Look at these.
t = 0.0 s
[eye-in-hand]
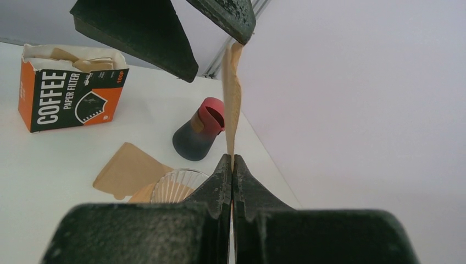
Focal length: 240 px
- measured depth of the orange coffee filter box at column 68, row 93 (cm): 36.0
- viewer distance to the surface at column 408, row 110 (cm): 51.2
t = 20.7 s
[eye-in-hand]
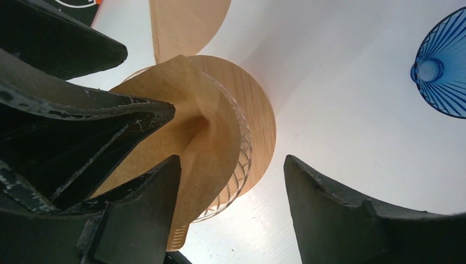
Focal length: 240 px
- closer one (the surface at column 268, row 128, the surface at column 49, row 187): surface at column 49, row 187
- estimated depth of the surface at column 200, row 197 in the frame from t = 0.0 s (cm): 8.2
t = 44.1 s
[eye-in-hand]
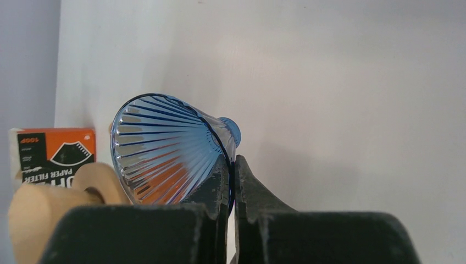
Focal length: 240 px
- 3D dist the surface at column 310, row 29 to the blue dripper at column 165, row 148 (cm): 22.7
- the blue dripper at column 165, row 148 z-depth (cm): 18.1
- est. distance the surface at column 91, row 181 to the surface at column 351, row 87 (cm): 33.3
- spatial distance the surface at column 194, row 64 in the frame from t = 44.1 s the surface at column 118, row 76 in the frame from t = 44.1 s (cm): 19.9
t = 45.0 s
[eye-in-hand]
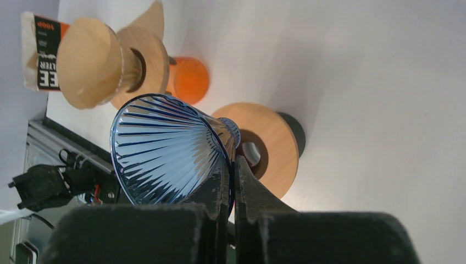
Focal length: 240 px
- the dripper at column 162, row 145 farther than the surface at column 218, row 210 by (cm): 11.2
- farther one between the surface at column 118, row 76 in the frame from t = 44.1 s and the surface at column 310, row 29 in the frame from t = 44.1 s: surface at column 118, row 76 in the frame from t = 44.1 s
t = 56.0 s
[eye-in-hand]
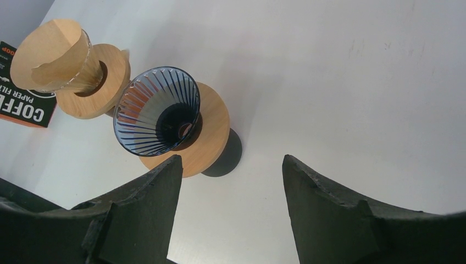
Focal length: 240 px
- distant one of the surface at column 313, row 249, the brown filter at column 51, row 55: brown filter at column 51, row 55
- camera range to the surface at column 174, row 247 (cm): 38.2
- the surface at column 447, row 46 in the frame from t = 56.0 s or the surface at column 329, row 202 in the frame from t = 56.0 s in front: surface at column 329, row 202 in the frame from t = 56.0 s
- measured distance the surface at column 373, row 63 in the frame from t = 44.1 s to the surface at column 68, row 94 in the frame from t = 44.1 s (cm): 65.6
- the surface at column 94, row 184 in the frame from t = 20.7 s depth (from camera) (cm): 11.3
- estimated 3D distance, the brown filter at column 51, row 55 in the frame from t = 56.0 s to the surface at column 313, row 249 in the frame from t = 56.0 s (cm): 34.3
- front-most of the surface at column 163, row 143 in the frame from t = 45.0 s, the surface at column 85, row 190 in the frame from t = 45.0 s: surface at column 163, row 143 in the frame from t = 45.0 s
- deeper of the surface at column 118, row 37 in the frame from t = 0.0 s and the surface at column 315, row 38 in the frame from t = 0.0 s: surface at column 315, row 38 in the frame from t = 0.0 s
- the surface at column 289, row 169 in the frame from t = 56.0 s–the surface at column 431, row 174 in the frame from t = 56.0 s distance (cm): 31.2
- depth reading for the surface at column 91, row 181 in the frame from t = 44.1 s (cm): 29.4
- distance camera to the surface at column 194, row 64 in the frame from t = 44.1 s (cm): 38.2
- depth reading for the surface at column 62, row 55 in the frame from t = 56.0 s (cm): 27.8
